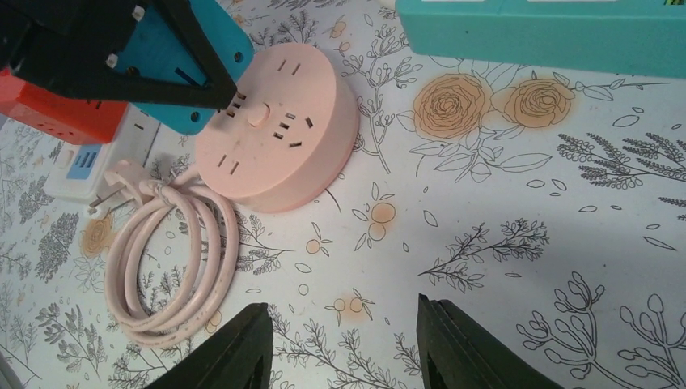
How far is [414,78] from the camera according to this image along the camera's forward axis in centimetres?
19.5

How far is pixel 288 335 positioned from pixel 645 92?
19.2 cm

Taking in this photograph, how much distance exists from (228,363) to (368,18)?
224 mm

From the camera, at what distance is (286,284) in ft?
0.612

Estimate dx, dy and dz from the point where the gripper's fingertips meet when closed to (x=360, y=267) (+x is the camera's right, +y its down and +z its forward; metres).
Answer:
(0.006, 0.000, 0.076)

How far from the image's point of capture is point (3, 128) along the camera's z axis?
47.5 cm

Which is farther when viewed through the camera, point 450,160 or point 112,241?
point 112,241

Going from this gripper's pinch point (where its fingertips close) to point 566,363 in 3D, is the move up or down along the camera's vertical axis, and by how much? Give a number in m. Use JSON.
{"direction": "down", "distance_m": 0.025}

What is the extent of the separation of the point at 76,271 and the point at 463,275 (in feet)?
0.989

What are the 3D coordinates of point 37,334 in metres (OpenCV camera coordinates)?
(-0.245, 0.109, 0.275)

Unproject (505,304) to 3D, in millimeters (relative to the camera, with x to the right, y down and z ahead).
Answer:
(64, 42, 138)

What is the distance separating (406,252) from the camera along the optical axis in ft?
0.536

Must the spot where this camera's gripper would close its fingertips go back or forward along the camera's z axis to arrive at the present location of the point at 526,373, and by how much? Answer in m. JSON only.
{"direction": "back", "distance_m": 0.038}

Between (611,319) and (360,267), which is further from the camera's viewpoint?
(360,267)

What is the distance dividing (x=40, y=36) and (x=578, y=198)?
0.208 meters

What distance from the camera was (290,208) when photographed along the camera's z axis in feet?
0.648

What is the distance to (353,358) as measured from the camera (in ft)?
0.518

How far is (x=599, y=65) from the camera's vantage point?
0.148 m

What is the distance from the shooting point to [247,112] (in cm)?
20.1

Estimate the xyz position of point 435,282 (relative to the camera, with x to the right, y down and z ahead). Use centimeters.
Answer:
(4.0, 3.7, 15.3)

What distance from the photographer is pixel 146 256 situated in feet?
0.814

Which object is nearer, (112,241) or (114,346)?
(114,346)

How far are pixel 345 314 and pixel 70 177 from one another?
10.00 inches

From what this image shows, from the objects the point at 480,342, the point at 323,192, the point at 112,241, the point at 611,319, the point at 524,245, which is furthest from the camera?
the point at 112,241

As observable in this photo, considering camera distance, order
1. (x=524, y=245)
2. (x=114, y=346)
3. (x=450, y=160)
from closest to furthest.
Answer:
(x=524, y=245)
(x=450, y=160)
(x=114, y=346)

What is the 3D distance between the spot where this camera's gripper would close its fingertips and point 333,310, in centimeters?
7.7

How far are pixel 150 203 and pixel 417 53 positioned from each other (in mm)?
204
